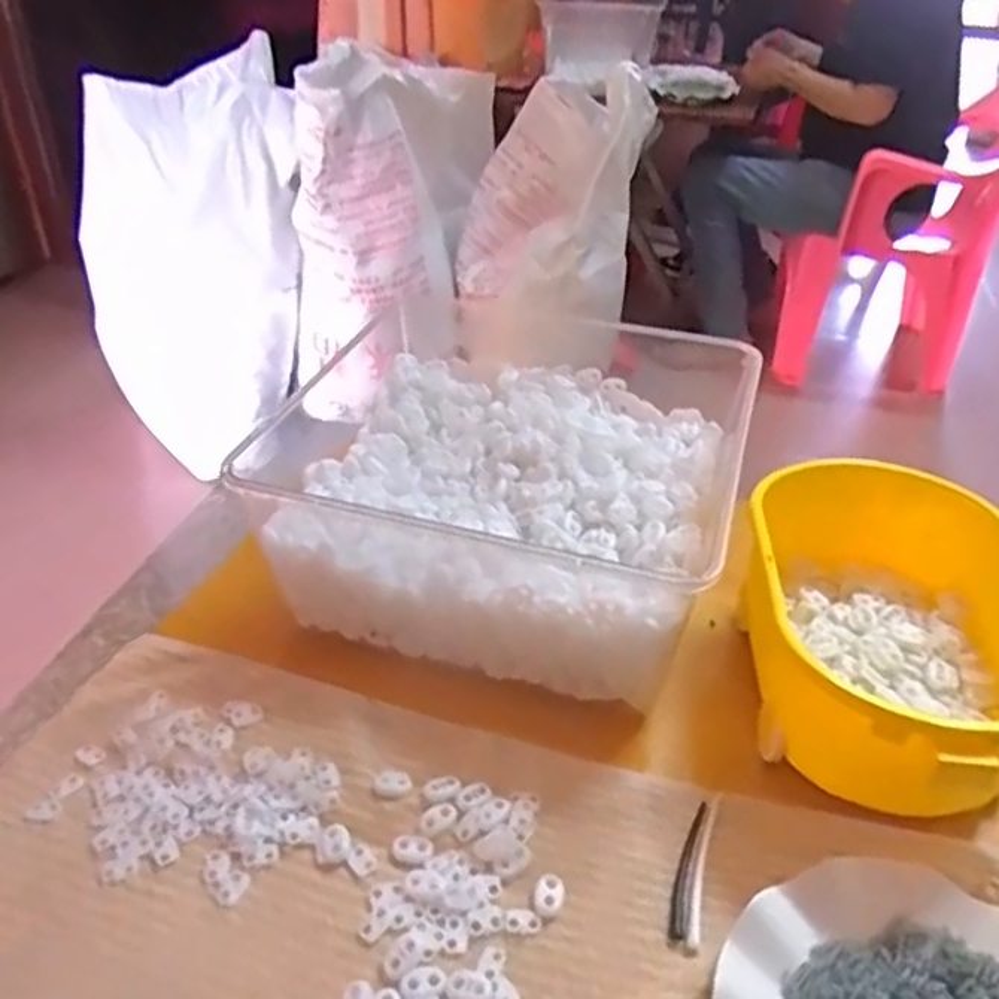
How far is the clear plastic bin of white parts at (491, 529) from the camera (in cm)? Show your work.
Opposite edges: (227, 458), (727, 549)
Actual size across the view: about 36.0 cm
Size in pixels = sqrt((727 - 227)^2 + (549 - 458)^2) = 508 px
Focal length: about 880 px
Distance = focal length * actual size / size in pixels = 880 * 36.0 / 508 = 62.4 cm
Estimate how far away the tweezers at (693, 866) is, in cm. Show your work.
Opposite edges: (706, 798), (686, 953)
Actual size across the view: about 8.4 cm
Size in pixels = sqrt((706 - 686)^2 + (953 - 798)^2) = 156 px
Distance = focal length * actual size / size in pixels = 880 * 8.4 / 156 = 47.4 cm
